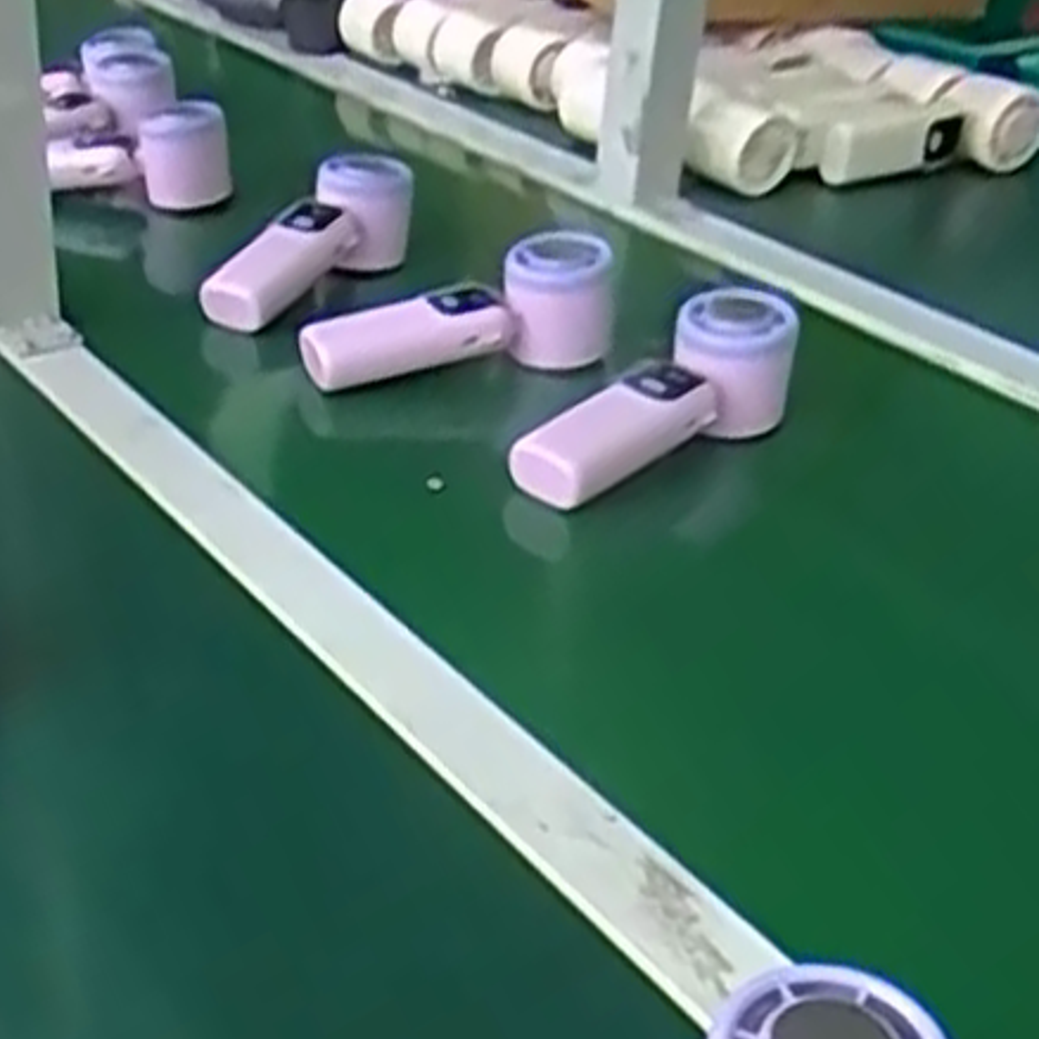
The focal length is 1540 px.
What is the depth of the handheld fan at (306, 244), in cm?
90.0
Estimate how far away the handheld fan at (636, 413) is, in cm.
73.7
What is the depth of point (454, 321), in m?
0.790
